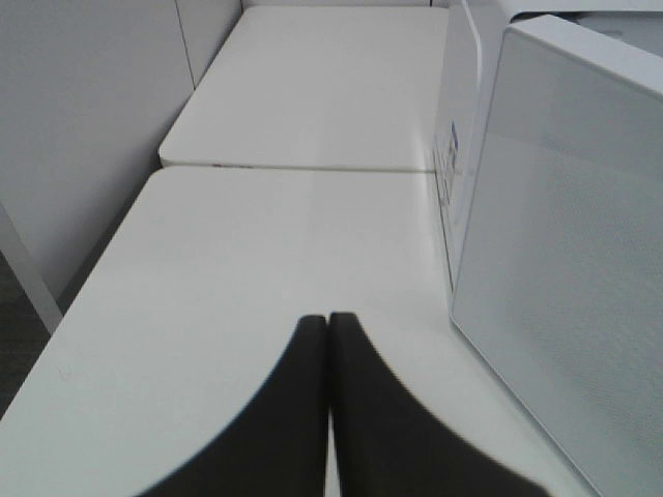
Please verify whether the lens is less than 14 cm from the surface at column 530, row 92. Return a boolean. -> False
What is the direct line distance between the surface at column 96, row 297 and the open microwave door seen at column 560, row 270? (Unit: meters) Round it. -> 0.39 m
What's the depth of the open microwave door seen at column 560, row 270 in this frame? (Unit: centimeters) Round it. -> 30 cm
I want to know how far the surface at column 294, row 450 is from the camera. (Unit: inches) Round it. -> 3 in
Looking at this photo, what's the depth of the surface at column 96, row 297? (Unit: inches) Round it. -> 19 in
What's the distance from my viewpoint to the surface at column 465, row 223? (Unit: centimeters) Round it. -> 37 cm
